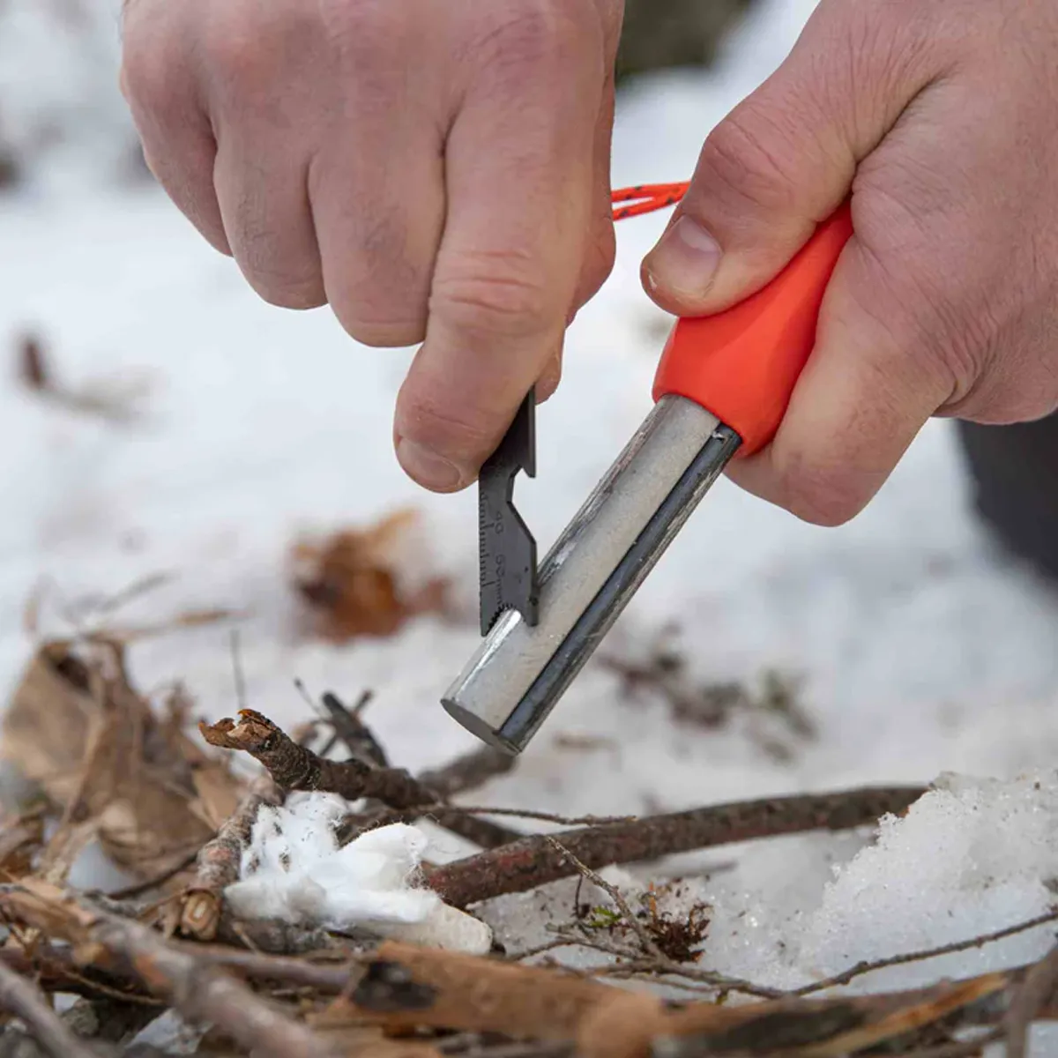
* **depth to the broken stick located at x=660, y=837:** 13.0 in
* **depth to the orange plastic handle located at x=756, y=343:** 12.7 in
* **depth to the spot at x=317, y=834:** 11.4 in
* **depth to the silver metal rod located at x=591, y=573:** 12.2 in
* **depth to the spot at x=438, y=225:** 11.8 in
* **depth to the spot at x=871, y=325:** 12.6 in
